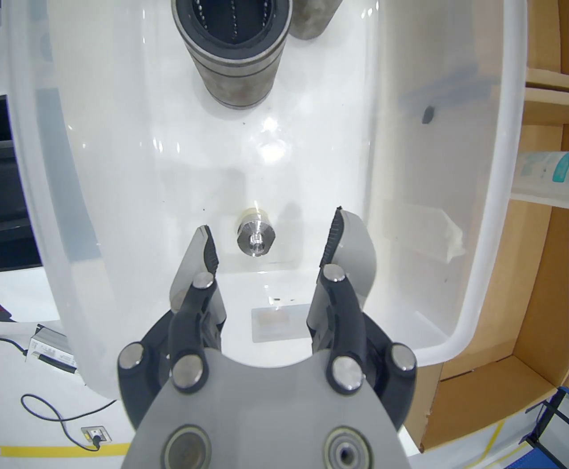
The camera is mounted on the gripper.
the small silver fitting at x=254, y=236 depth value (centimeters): 13
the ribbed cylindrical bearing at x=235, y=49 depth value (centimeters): 9
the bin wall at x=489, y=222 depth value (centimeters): 9
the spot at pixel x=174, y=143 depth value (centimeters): 16
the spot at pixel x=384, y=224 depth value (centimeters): 17
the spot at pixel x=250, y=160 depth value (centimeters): 17
